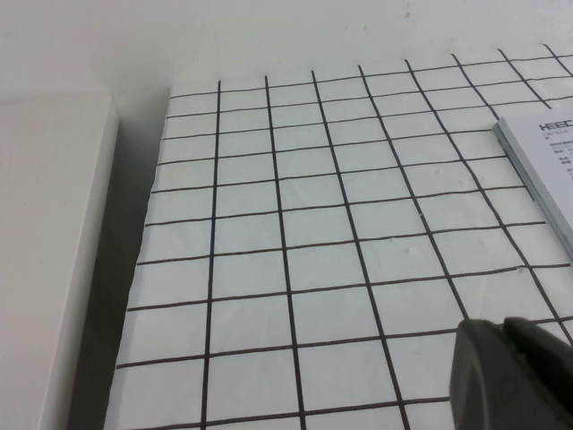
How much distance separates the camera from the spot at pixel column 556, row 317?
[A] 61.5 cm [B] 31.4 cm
B
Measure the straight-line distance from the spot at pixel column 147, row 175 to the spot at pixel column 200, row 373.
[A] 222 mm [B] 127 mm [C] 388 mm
C
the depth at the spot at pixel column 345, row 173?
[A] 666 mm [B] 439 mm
B
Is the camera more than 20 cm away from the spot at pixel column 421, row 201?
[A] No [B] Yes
B
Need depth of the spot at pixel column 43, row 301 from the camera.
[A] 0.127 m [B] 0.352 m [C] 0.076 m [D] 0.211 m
B
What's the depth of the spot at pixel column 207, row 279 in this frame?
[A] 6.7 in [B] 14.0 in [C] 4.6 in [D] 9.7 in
B
